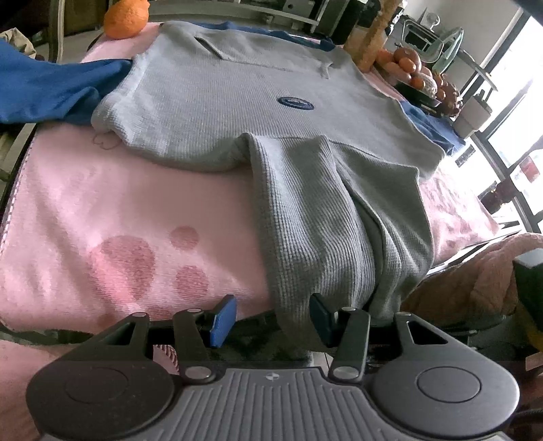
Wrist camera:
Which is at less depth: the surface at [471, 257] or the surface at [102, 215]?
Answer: The surface at [102, 215].
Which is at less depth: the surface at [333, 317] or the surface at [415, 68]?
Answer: The surface at [333, 317].
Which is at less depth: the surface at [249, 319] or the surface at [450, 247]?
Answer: The surface at [249, 319].
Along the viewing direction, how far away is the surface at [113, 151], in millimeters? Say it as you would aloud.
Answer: One hundred ninety-three millimetres.
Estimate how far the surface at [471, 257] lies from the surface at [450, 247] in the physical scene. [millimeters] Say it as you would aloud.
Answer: Sixty-seven millimetres.
